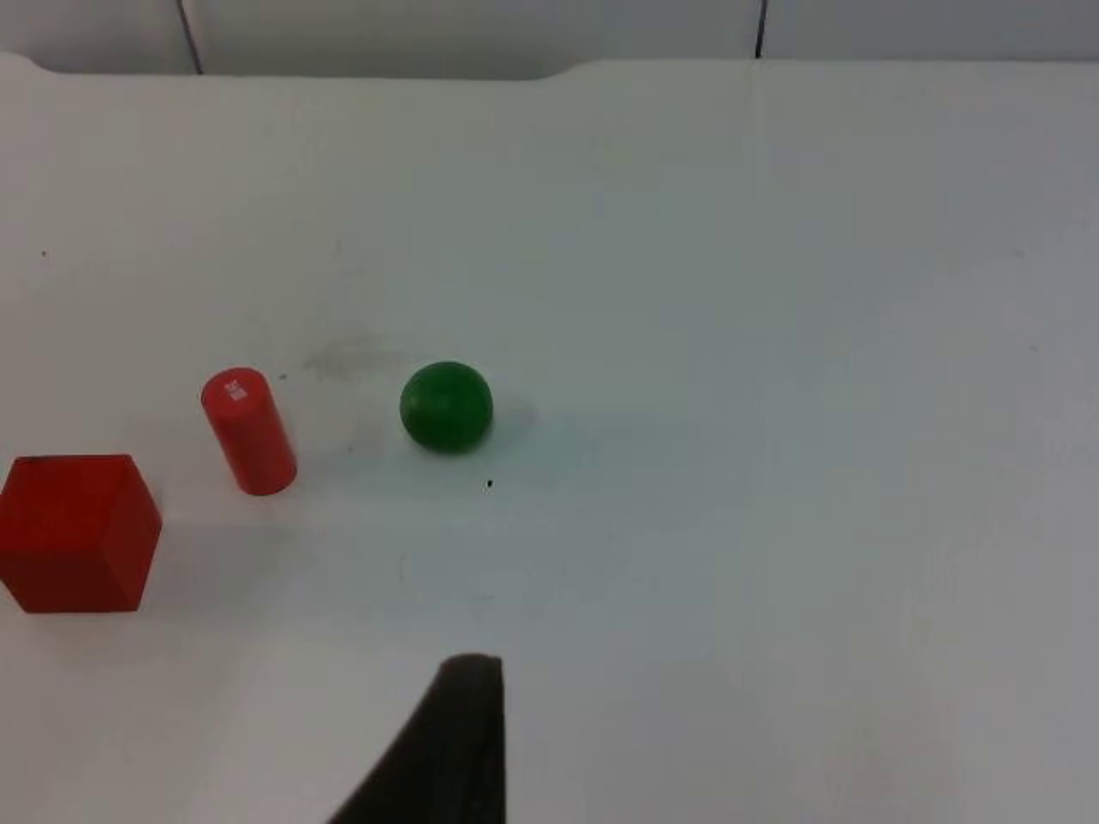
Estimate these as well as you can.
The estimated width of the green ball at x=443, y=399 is 42 mm.
